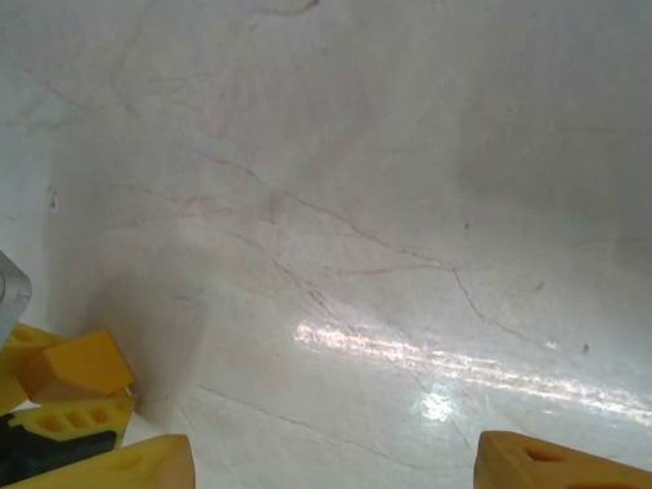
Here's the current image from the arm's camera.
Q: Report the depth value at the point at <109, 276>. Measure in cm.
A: 22.7 cm
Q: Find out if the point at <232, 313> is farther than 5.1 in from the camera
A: yes
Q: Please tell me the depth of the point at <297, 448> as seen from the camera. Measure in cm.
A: 18.8 cm
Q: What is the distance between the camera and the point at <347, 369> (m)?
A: 0.171 m
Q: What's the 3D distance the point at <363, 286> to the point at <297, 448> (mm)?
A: 73 mm
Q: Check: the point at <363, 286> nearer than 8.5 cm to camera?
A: no
